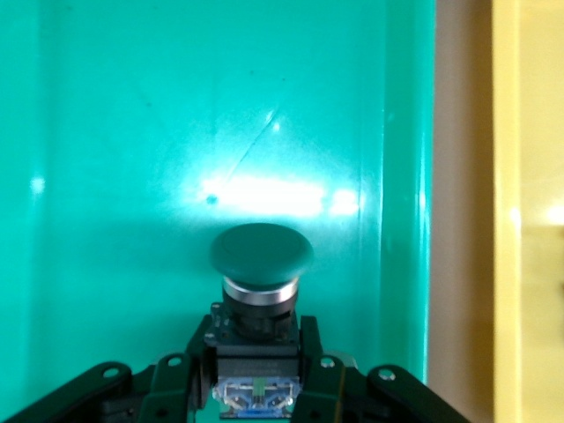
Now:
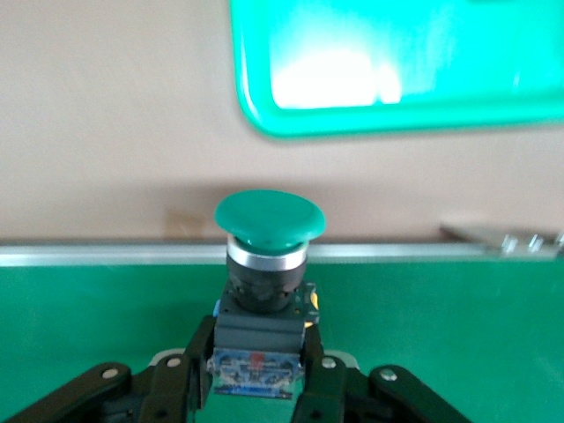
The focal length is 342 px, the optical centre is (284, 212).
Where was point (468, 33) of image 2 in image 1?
hidden
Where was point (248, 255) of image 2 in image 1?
moved
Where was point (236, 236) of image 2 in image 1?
moved
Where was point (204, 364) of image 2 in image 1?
on the gripper
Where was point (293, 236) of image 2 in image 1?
moved
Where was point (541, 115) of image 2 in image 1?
out of view
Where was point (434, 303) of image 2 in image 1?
out of view
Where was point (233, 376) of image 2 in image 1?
moved
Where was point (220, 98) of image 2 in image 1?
out of view
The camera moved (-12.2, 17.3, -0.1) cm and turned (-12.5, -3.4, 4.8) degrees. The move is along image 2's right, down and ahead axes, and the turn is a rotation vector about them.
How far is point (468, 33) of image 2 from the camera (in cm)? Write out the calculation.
Same point in image 1: hidden, so can't triangulate
Depth ~ 22.6 cm
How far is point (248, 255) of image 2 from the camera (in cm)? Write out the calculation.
Same point in image 1: it moved, so can't triangulate
Depth ~ 11.7 cm
